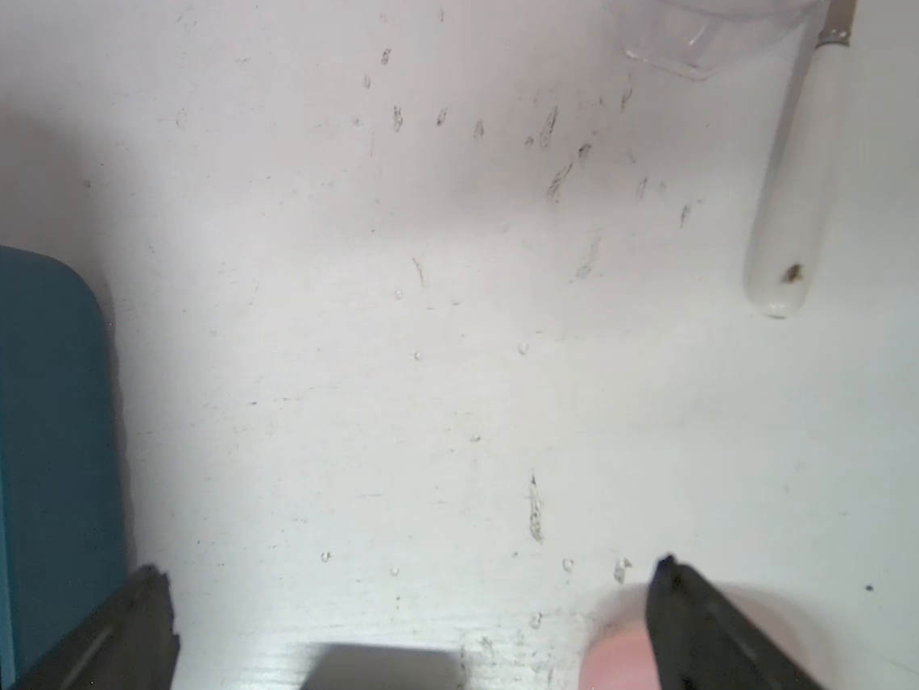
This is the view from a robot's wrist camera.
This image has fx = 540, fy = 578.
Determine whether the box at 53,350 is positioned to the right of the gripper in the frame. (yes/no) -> no
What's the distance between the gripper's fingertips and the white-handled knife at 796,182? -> I estimate 17.2 centimeters.
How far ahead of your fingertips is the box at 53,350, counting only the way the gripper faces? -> 11.0 centimeters from the fingertips.
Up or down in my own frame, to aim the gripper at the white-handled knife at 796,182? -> The gripper should go up.
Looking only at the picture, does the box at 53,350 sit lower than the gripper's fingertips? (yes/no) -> No.
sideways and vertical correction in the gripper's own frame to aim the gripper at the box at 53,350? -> Move 13.6 centimeters left and 2.5 centimeters down.
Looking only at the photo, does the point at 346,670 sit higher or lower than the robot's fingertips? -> The point at 346,670 is lower in the photo.
